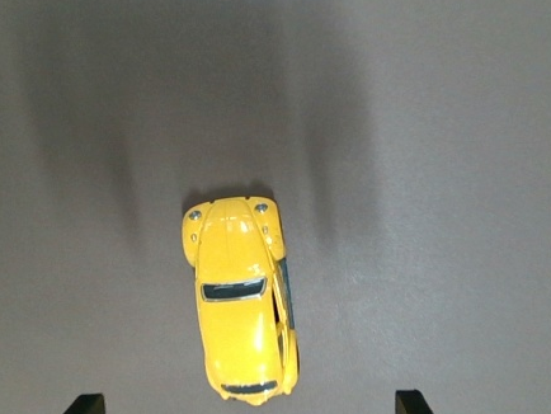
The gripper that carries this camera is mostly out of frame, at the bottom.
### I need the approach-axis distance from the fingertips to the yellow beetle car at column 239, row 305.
43 mm ahead.

